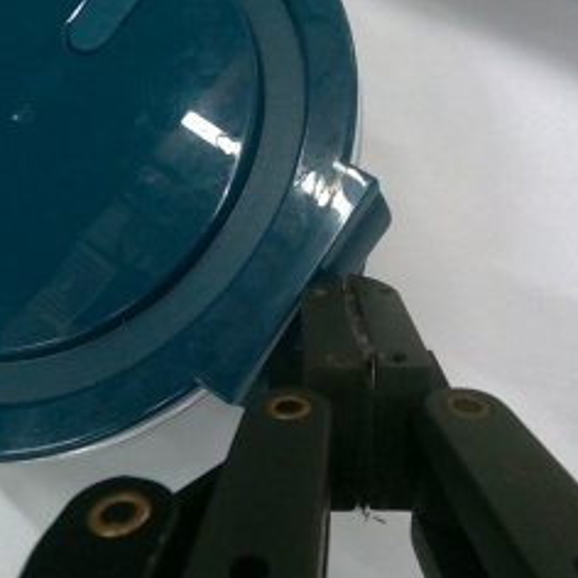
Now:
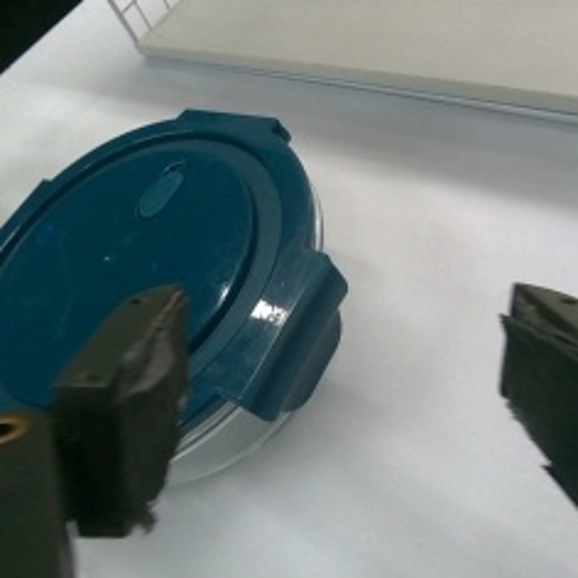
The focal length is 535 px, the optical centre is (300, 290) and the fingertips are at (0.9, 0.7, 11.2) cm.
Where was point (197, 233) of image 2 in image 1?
[160, 96]
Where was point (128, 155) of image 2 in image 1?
out of view
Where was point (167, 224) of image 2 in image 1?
[117, 68]
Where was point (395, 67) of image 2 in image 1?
out of view
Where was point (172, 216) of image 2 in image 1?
[125, 56]
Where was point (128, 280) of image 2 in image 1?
[53, 155]
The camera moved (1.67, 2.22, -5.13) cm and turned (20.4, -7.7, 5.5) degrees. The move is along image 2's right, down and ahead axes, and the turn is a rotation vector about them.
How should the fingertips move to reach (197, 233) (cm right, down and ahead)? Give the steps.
In image 1: (160, 96)
Lens distortion: small
Corrected for the turn = (160, 96) rotated by (-20.4, 7.7, -5.5) degrees = (233, 306)
Shift in y = 306 - 233 = 73 px
Pixels from centre = 306 - 290 = 16 px
Depth = (focal length * move down - pixels from centre * move ahead) / shift = (535 * 2.22 - 16 * (-5.13)) / 73 = (1187.7 - (-82.08)) / 73 = 1269.78 / 73 = 17.4 cm
Right of the camera = (x - centre x) * depth / focal length = (197 - 300) * 17.4 / 535 = -3.3 cm
Down from the camera = (y - centre y) * depth / focal length = (233 - 290) * 17.4 / 535 = -1.9 cm
Offset = (right, down, depth) - fingertips = (-3.3, -1.9, 17.4) - (0.9, 0.7, 11.2) = (-4.2, -2.6, 6.2) cm
Is that point where the fingertips would close? no
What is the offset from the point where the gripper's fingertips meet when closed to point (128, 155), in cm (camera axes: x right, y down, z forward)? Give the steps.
In image 1: out of view, so can't triangulate
Depth by eye ≈ 21.9 cm
Right of the camera = (x - centre x) * depth / focal length = (128 - 300) * 21.9 / 535 = -7.0 cm
Down from the camera = (y - centre y) * depth / focal length = (155 - 290) * 21.9 / 535 = -5.5 cm
Offset = (right, down, depth) - fingertips = (-7.0, -5.5, 21.9) - (0.9, 0.7, 11.2) = (-7.9, -6.2, 10.7) cm
Is that point where the fingertips would close? no
